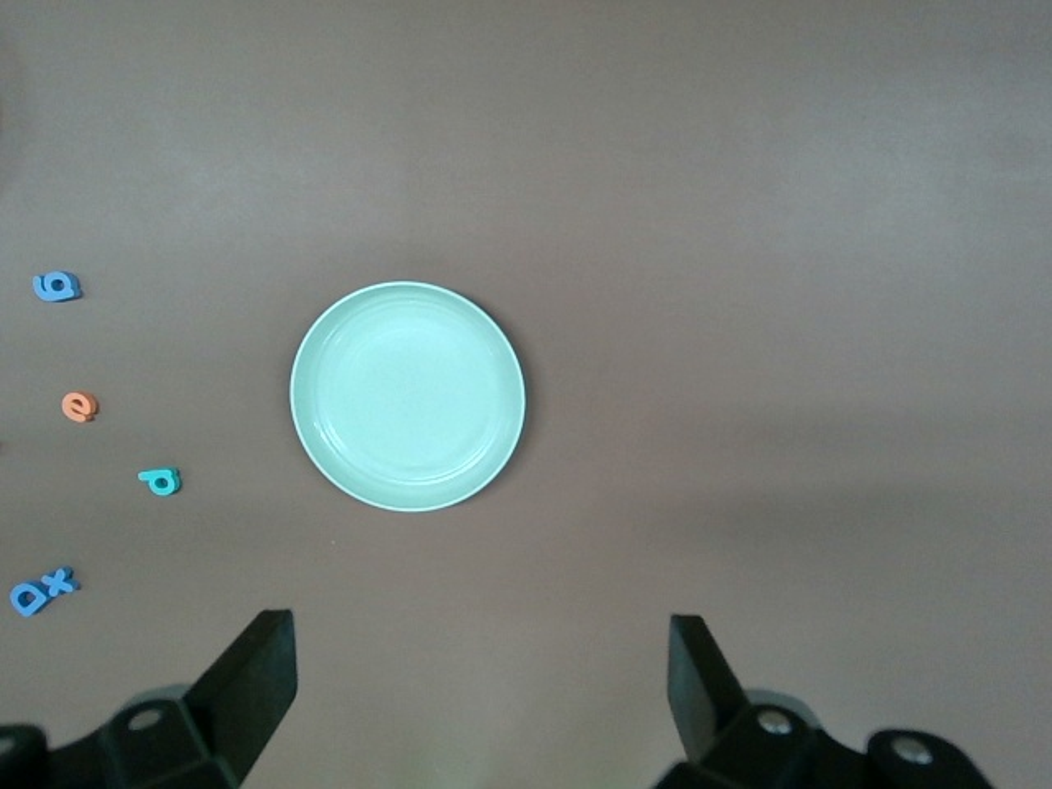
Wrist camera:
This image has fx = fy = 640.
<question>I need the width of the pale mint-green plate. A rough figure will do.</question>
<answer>20 cm</answer>
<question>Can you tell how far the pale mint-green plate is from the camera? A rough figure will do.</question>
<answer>56 cm</answer>
